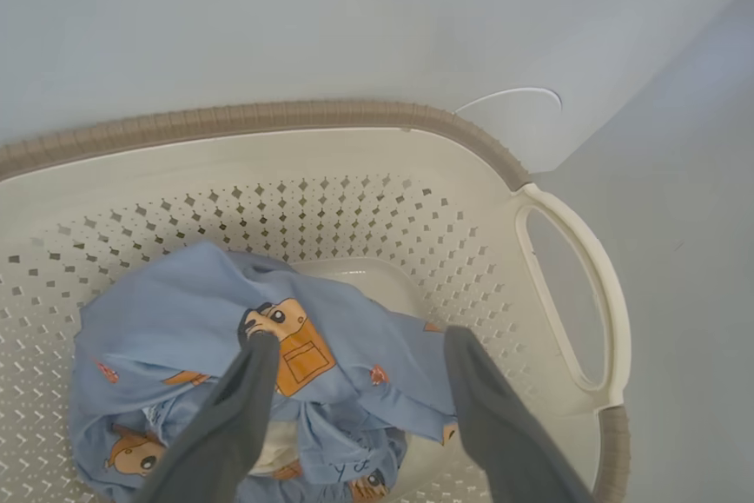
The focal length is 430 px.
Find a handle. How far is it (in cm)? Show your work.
Position in the image: (542, 202)
Edges: (539, 188), (622, 398)
Apparent size = √((622 - 539)² + (398 - 188)²) = 226 px
Actual size ≈ 10.0 cm
Depth = focal length · actual size / apparent size = 430 · 10.0 / 226 = 19.0 cm
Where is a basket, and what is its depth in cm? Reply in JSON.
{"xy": [372, 192], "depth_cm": 25.5}
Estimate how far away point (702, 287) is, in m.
0.367
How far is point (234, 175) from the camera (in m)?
0.216
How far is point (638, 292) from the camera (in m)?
0.354
